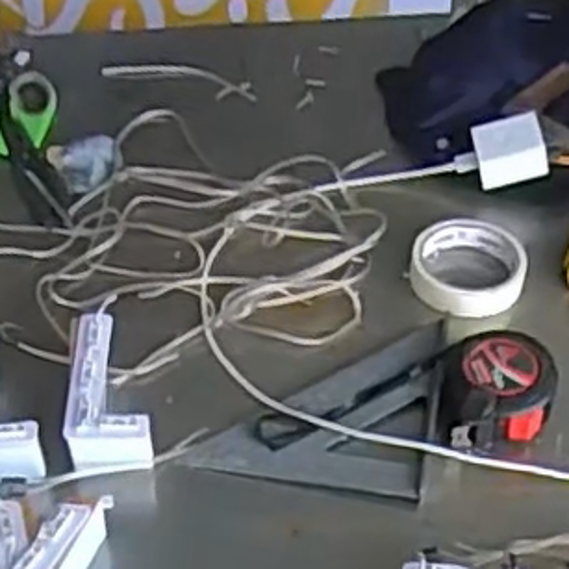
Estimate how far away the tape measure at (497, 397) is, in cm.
80.2
